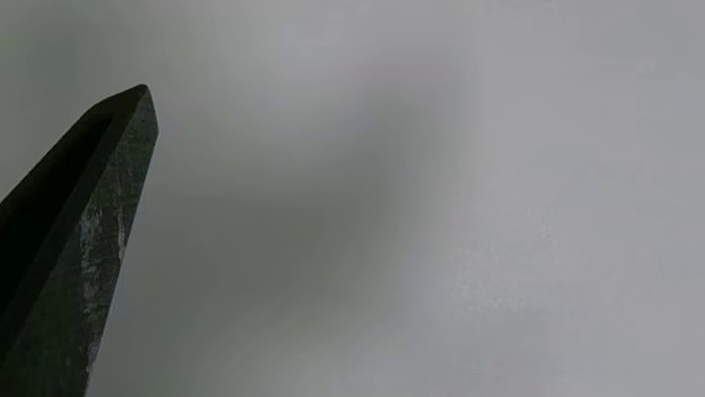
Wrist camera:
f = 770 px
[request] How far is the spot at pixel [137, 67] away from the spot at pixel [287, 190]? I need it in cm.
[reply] Around 6.3 cm.
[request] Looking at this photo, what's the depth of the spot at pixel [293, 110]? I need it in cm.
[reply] About 24.9 cm from the camera.
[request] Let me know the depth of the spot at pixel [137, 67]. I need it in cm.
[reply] Roughly 24.6 cm.
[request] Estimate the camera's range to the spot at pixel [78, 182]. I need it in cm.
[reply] Around 9.6 cm.
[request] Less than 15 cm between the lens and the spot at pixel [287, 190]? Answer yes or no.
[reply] no
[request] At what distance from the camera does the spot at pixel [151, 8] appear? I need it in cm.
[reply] 24.8 cm or so.
